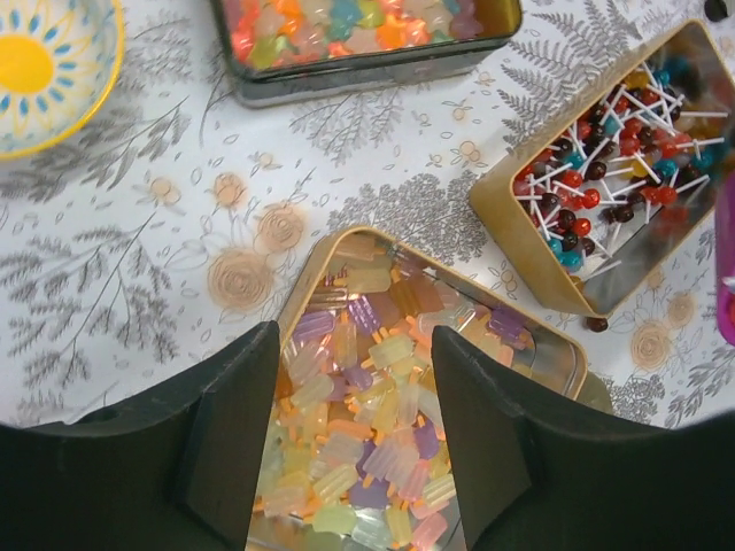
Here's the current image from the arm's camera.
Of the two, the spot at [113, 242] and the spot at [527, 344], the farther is the spot at [527, 344].
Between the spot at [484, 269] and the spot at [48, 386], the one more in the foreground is the spot at [48, 386].
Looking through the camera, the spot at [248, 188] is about 27.8cm away.
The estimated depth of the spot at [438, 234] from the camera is 31.2cm.
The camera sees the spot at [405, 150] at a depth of 30.3cm.
